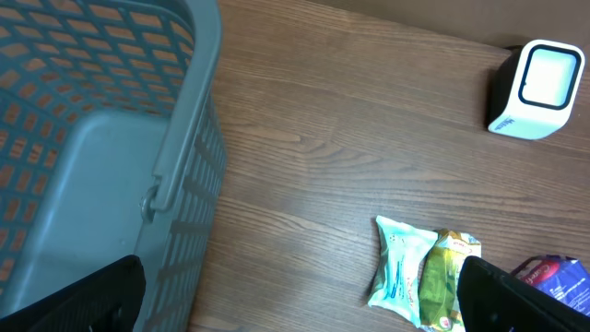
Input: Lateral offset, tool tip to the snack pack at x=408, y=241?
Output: Right: 15.6 centimeters
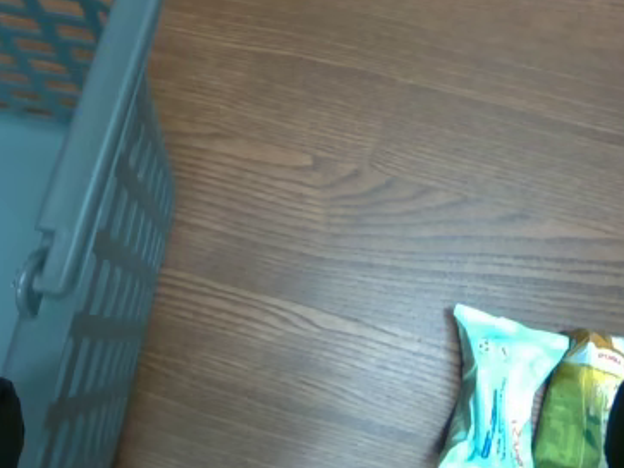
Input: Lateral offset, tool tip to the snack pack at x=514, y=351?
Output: Right: 15.6 centimeters
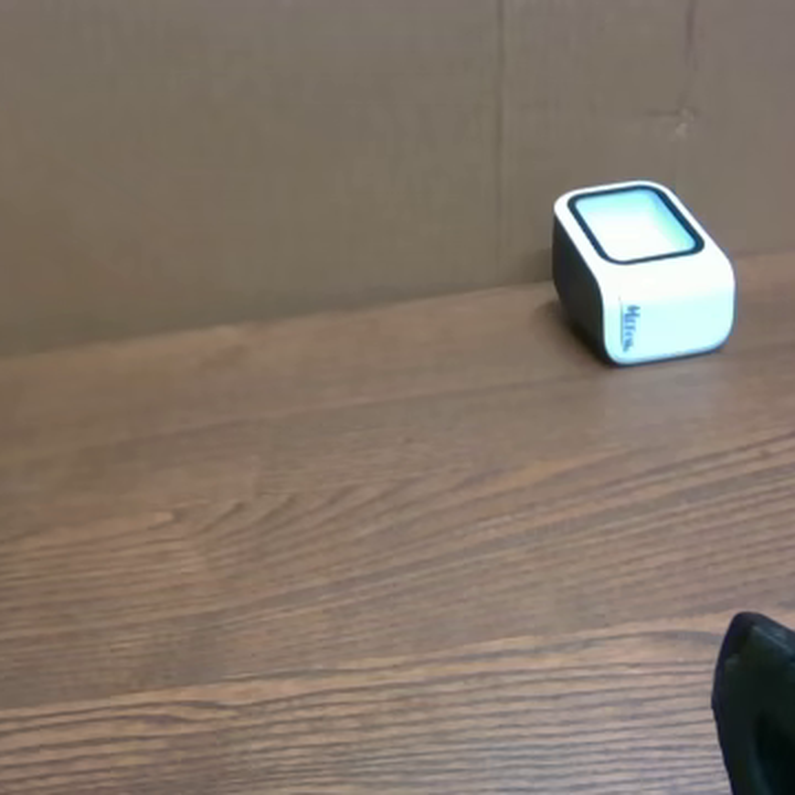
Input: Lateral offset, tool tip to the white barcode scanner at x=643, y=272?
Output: Right: 20.6 centimeters
